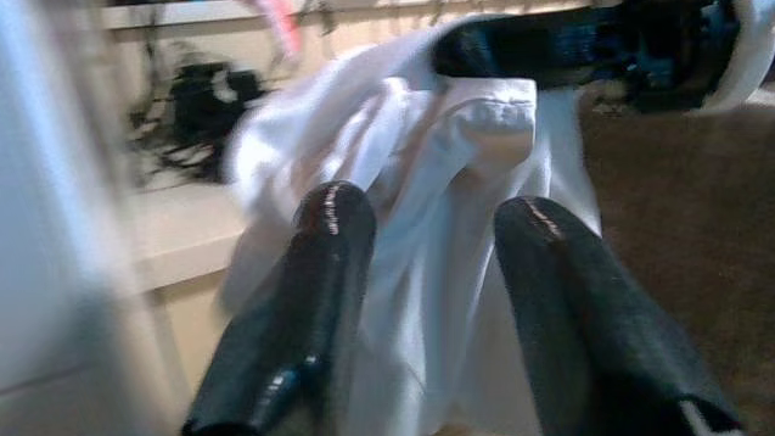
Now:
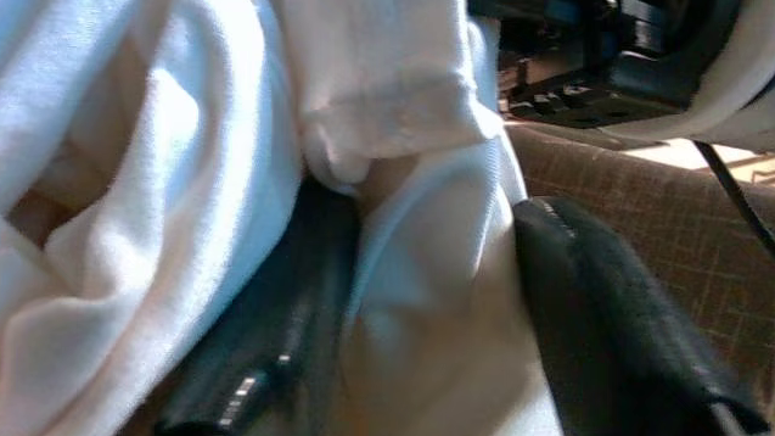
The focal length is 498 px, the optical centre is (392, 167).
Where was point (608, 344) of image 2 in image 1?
on the gripper
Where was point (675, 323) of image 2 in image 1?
on the gripper
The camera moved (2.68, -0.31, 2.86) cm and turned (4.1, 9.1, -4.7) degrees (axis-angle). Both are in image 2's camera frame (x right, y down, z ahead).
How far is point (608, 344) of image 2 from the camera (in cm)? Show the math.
Match in image 1: it moves with the camera, so can't triangulate
Estimated depth ≈ 6.1 cm
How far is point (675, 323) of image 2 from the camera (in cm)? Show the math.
Match in image 1: it moves with the camera, so can't triangulate
Estimated depth ≈ 6.0 cm
